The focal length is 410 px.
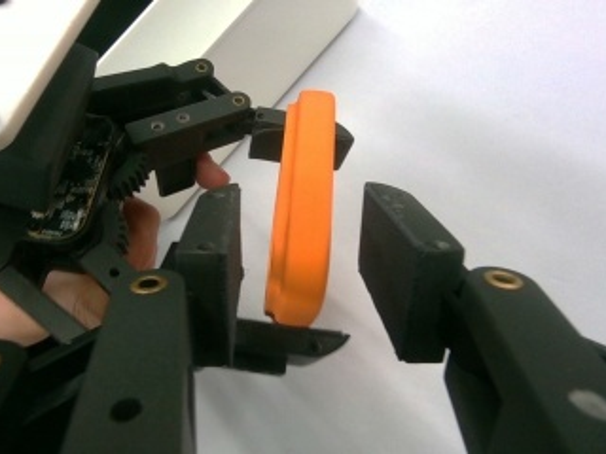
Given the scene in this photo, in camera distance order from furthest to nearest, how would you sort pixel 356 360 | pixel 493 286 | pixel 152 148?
pixel 356 360 > pixel 152 148 > pixel 493 286

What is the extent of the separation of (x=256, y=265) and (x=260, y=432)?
113 mm

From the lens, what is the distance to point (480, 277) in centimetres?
7.8

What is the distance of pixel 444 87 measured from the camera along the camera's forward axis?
0.313 meters

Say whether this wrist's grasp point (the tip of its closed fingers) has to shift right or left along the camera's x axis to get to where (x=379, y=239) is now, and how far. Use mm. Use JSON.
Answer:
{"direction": "right", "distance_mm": 18}

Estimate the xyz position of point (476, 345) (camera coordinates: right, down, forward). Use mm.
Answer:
(29, 20, 72)

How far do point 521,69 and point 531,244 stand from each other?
130 mm

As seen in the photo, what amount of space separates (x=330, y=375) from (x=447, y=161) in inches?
6.44

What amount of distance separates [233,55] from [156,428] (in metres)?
0.292

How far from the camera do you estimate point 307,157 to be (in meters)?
0.118

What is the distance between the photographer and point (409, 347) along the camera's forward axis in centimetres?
8.7

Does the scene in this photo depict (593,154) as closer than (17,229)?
No

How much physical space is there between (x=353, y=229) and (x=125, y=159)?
0.181 m

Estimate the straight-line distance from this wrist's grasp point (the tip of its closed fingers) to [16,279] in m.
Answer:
0.085

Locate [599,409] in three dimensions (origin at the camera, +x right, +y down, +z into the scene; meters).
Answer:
(0.035, 0.021, 0.051)

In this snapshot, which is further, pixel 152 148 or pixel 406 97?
pixel 406 97

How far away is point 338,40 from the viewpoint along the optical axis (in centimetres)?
36.9

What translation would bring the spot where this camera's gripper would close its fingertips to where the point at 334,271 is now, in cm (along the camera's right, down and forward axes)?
(2.1, 2.2, 17.4)

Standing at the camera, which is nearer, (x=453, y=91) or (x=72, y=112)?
(x=72, y=112)

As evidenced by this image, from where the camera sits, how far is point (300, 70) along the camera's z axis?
0.354 meters

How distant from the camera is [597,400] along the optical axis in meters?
0.052

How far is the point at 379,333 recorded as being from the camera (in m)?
0.261

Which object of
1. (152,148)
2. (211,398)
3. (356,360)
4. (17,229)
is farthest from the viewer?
(211,398)

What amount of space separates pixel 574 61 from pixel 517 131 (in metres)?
0.061

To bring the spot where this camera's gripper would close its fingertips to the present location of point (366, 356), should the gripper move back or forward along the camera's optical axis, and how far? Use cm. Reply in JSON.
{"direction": "forward", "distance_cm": 14.5}

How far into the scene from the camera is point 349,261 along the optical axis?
28.5cm

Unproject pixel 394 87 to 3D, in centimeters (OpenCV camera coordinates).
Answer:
(7.1, -10.9, 32.8)
